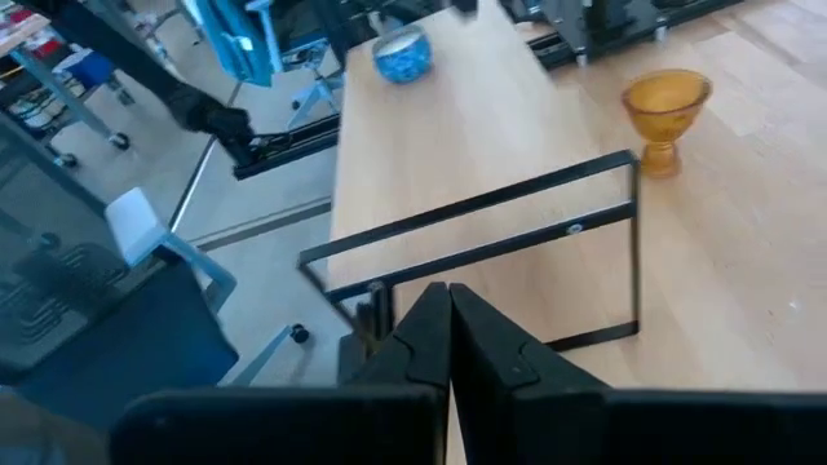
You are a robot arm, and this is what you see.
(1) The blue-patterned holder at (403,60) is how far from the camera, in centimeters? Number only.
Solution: 42.8
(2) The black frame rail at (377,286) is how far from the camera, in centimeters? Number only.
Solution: 27.1
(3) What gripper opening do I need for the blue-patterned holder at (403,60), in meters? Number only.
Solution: 0.061
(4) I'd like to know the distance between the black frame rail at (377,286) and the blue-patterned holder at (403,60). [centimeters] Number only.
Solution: 26.2
